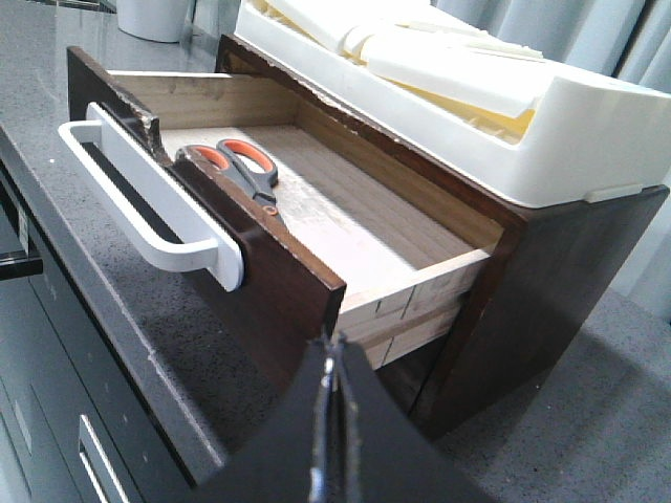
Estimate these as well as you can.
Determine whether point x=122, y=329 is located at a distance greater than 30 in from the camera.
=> no
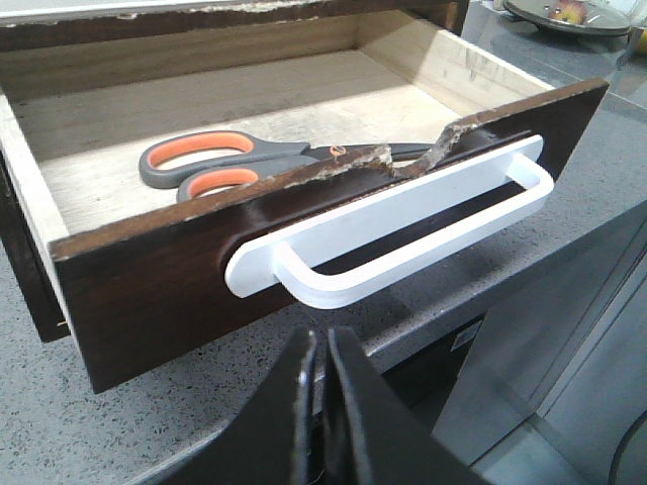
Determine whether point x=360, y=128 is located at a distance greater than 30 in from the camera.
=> no
